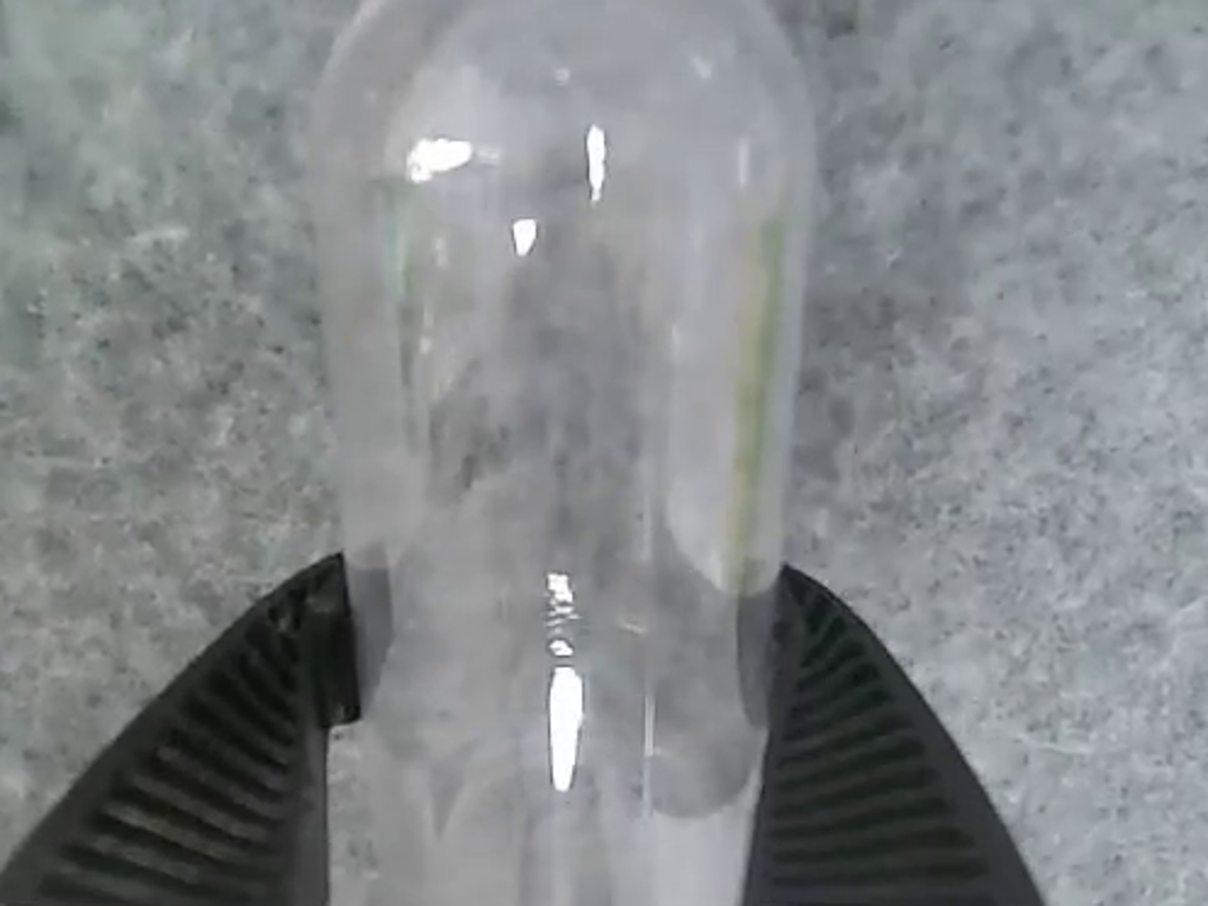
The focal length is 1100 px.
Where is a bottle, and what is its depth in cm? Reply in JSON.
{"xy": [566, 127], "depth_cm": 11.9}
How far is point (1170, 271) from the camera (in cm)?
14.4
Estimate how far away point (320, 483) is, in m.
0.135
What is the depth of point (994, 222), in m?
0.140
